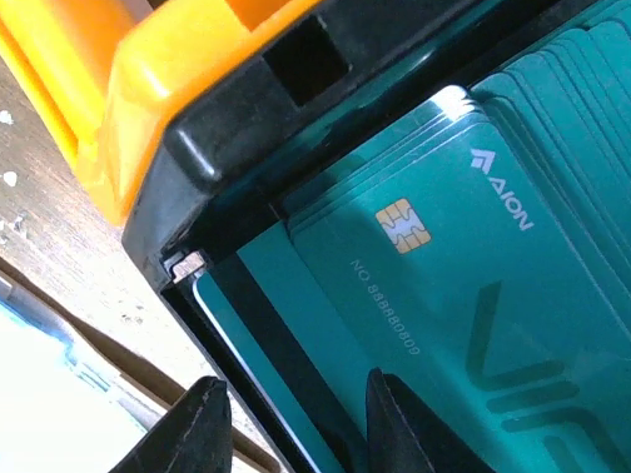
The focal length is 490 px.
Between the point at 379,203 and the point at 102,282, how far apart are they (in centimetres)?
9.3

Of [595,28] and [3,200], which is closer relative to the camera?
[595,28]

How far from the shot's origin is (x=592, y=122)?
0.287ft

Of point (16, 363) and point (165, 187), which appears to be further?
point (16, 363)

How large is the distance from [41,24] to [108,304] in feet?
0.274

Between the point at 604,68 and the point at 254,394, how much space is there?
0.285 ft

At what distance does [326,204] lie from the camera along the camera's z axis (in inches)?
3.82

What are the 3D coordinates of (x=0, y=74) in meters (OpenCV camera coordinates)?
(-0.092, -0.047, 0.138)

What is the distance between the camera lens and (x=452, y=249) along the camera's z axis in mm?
95

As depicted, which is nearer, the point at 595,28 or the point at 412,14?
the point at 412,14

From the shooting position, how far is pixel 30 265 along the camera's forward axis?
0.147m

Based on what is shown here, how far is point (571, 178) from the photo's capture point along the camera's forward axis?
8.9cm

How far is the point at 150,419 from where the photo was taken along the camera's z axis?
14.1 cm

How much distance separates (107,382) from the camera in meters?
0.142

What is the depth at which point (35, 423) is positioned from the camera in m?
0.145

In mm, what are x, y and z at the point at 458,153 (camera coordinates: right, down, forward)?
(26, -15, 90)
